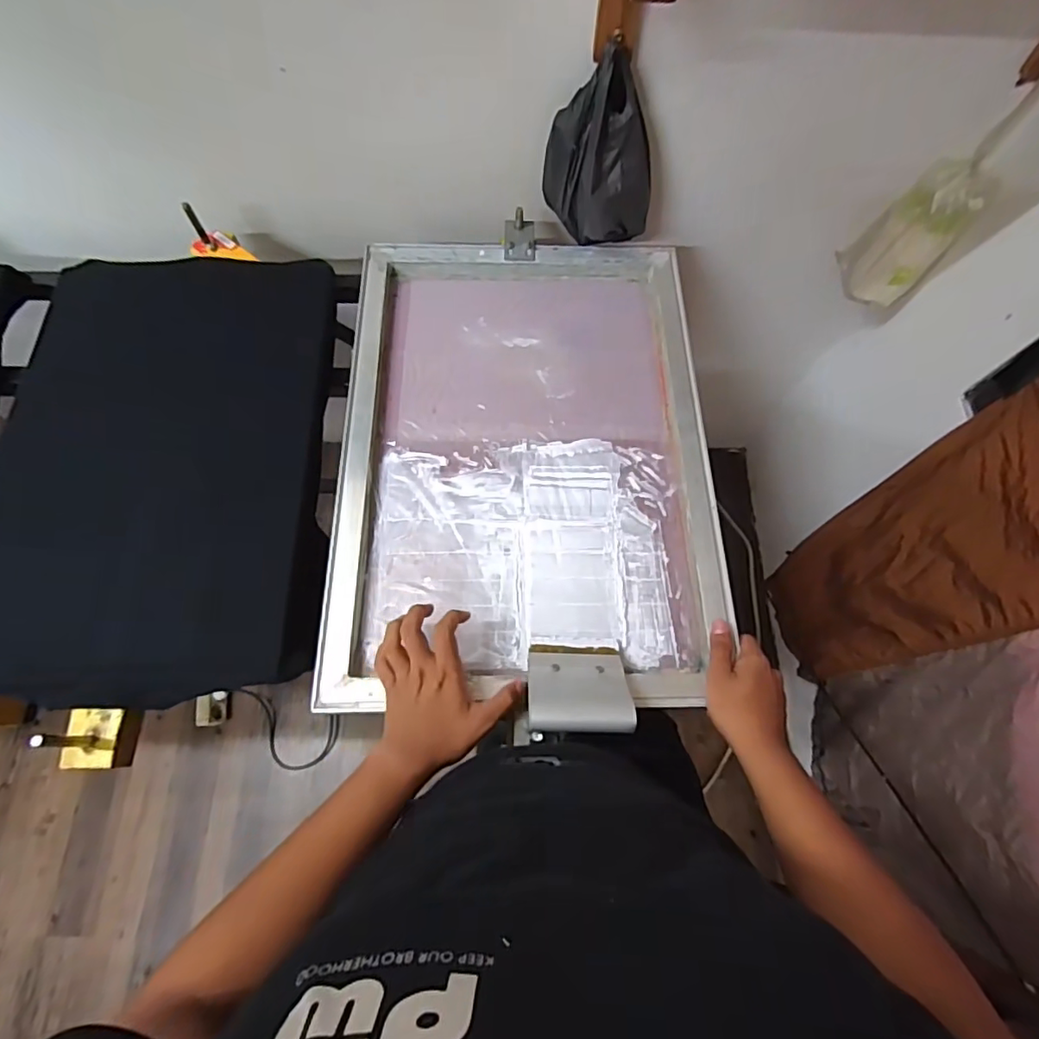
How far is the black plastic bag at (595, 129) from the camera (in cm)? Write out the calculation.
Endpoints: (615, 39), (613, 242)
True size ≈ 27.6 cm
Size in pixels = sqrt((615 - 613)^2 + (242 - 39)^2) = 203 px
Focal length ≈ 570 px
Distance = focal length * true size / size in pixels = 570 * 27.6 / 203 = 77.5 cm
